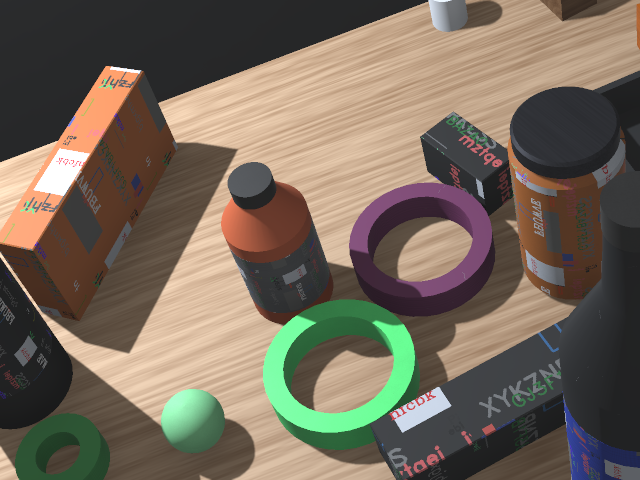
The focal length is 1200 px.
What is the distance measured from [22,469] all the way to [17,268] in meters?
0.147

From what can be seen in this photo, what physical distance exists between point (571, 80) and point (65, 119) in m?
0.644

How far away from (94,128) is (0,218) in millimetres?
148

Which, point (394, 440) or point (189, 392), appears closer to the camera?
point (394, 440)

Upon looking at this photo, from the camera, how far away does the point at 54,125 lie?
1.373m

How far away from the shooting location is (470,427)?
743 millimetres

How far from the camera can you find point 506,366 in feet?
2.505

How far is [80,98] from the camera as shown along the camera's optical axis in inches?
53.39

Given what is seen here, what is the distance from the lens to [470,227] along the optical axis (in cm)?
86.9

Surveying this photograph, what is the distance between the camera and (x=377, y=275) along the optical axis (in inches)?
33.36

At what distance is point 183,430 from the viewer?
78.8 cm

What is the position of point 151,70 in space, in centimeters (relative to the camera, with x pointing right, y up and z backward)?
(-19.0, 19.1, -135.7)

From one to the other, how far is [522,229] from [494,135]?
0.519ft

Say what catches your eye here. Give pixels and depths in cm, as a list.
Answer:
- jar (563,185): 73.1 cm

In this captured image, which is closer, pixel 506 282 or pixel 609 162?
pixel 609 162

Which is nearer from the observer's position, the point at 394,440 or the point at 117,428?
the point at 394,440

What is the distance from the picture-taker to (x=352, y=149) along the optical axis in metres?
0.958

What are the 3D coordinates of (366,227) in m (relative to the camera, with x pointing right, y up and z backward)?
(0.034, 0.009, -0.876)
